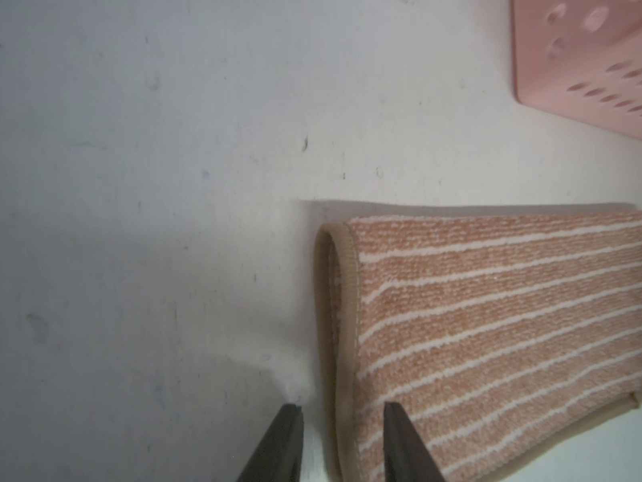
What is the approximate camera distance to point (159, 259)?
3.51 inches

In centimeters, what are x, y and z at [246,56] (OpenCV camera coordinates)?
(-2.9, -6.7, 10.6)

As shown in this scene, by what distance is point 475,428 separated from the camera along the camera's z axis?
0.129m

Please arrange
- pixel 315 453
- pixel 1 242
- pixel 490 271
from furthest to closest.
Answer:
pixel 490 271, pixel 315 453, pixel 1 242

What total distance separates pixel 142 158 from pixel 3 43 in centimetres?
4.5

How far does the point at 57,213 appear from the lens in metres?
0.080

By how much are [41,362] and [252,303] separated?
0.206 ft

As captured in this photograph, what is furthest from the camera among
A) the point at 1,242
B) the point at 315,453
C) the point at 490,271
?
the point at 490,271

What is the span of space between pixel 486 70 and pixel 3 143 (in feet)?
0.695

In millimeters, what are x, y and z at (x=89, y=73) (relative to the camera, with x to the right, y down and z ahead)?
(-74, -50, 86)

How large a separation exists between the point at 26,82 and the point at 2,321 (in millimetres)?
66

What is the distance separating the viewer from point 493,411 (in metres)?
0.135

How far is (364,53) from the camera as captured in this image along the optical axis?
127 millimetres

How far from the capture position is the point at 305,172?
0.365 feet

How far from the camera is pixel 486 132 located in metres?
0.154

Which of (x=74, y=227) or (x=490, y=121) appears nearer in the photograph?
(x=74, y=227)

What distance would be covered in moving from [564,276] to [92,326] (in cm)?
23.4

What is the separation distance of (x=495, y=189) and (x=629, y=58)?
6.9 cm

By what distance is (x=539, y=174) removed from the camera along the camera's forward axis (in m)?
0.170

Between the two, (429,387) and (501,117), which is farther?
(501,117)

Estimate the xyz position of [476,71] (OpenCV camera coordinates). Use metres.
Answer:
(0.086, -0.088, 0.154)

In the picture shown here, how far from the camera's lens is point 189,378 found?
90 millimetres
